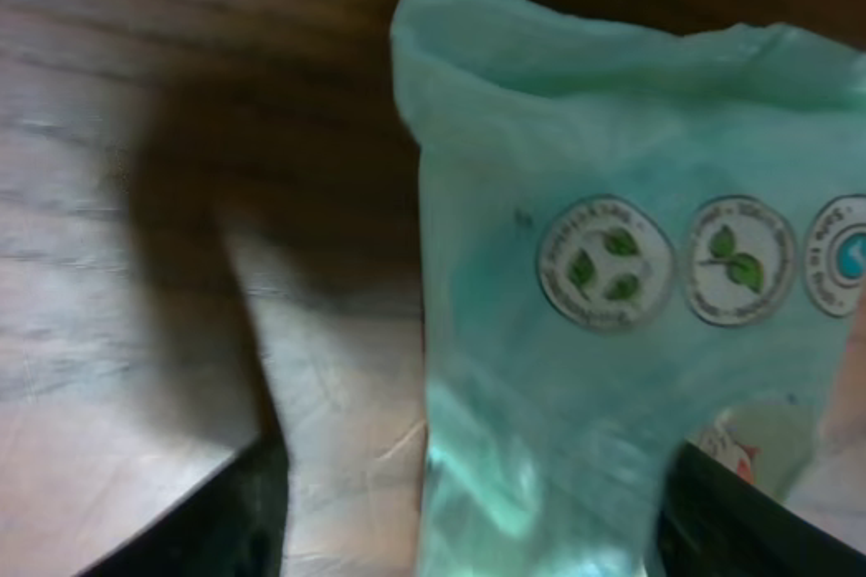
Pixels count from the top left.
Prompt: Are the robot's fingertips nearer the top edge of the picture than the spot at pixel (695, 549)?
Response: Yes.

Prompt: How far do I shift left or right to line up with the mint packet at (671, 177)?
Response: Right: 1.4 inches.

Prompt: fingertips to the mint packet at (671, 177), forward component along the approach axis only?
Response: About 0.3 inches.

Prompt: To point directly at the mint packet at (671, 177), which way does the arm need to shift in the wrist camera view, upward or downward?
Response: Up.

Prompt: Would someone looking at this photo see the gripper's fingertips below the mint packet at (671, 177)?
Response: Yes.

